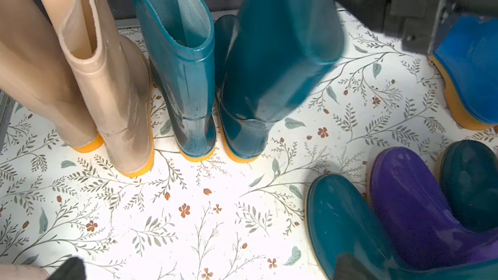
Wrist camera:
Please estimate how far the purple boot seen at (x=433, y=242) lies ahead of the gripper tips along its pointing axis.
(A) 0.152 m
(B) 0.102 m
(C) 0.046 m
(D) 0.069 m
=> (A)
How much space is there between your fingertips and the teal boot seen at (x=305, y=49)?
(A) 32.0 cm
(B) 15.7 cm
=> (B)
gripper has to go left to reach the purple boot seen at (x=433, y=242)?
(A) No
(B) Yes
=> (A)
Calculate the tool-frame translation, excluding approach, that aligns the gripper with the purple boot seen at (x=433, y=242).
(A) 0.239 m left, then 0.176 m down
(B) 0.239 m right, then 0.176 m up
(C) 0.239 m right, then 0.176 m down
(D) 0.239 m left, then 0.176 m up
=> (C)
